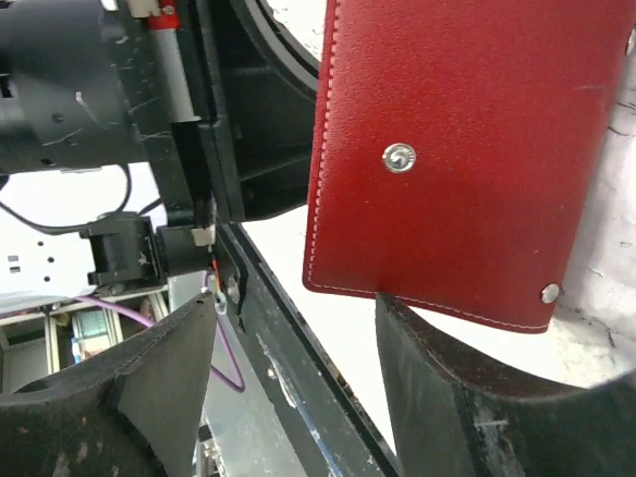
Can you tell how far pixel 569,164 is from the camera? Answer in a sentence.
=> I'd say 11.7 cm.
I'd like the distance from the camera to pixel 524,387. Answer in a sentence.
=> Pixel 524,387 sits about 6.6 cm away.
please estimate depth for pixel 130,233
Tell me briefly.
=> About 44.4 cm.
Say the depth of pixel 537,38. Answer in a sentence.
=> Its depth is about 10.7 cm.
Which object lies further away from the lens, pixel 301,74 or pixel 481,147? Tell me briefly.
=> Pixel 301,74.
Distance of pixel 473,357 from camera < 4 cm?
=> Nope
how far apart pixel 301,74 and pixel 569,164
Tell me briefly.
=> Looks like 8.6 cm.
